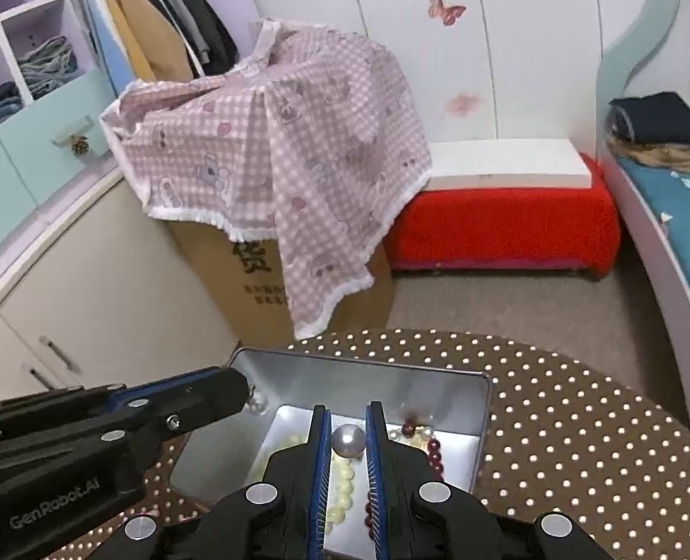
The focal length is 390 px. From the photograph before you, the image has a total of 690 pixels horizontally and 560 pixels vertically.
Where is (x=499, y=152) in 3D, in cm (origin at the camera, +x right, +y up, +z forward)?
(51.5, 43.9, 119.9)

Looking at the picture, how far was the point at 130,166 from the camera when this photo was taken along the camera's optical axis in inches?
32.66

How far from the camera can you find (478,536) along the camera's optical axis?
5.8 centimetres

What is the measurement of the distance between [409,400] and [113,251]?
0.868m

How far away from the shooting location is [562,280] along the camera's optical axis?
121.1 centimetres

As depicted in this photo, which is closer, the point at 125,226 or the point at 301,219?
the point at 301,219

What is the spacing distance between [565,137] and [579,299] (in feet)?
1.956

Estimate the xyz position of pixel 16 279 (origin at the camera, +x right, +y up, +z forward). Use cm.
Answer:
(-66.3, 2.5, 58.5)

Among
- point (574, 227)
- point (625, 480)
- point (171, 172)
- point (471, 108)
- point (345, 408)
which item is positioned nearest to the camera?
point (625, 480)

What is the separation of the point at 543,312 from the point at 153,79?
1.365m

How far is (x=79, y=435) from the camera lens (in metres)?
0.079

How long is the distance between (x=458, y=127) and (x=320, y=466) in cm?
143.5

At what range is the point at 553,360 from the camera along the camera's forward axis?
0.768 feet

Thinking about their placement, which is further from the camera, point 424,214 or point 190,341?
point 424,214

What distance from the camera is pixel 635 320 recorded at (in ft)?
3.292

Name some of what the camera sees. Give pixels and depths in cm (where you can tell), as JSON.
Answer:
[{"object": "pale green bead bracelet", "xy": [342, 483]}, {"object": "silver metal tin", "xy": [351, 376], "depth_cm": 20.4}, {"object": "large grey pearl", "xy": [348, 442], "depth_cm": 12.1}, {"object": "dark red bead bracelet", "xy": [435, 448]}, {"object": "round brown polka-dot table", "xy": [603, 473], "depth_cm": 16.6}]

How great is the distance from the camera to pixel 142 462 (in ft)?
0.301

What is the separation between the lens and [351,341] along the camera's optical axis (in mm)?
297
